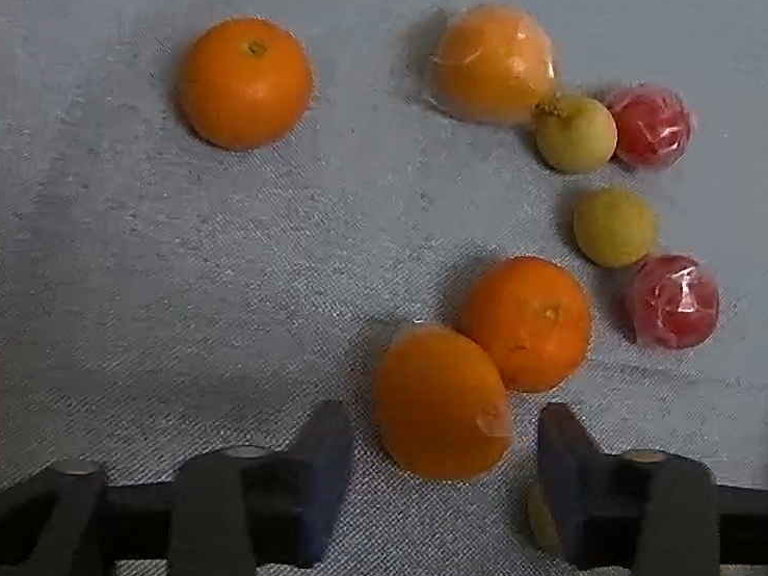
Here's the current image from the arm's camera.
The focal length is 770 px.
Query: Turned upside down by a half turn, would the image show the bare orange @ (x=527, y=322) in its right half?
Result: no
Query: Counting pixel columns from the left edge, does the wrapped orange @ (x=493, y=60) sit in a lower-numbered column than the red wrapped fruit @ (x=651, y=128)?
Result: yes
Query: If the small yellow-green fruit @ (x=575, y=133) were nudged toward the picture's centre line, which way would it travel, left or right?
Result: left
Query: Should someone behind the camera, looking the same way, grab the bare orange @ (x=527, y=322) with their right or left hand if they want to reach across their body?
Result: left
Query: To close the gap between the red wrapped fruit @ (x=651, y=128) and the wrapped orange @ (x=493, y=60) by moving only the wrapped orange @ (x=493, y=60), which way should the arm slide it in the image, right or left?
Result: right
